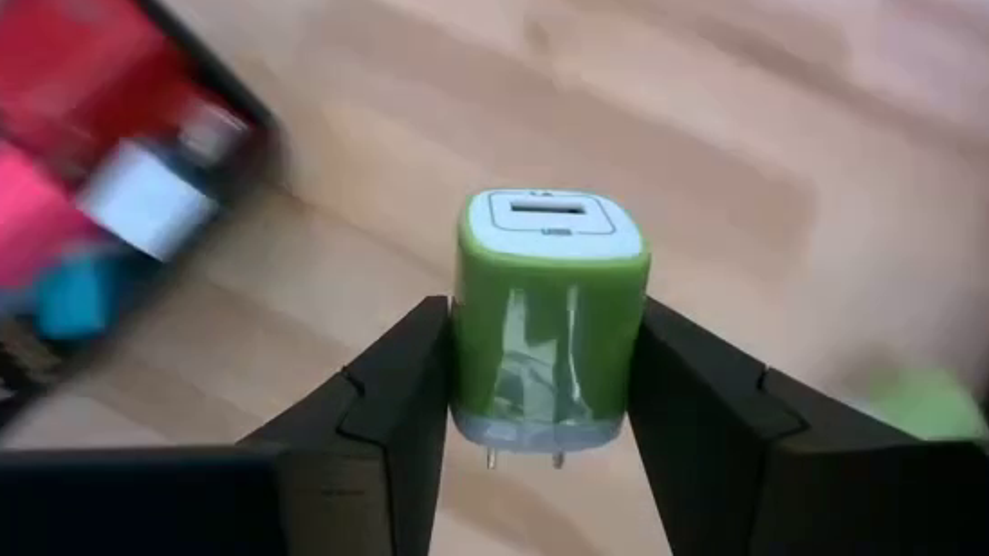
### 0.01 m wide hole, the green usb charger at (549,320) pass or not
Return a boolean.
false

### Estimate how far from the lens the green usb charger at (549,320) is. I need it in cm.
The depth is 8.3 cm.

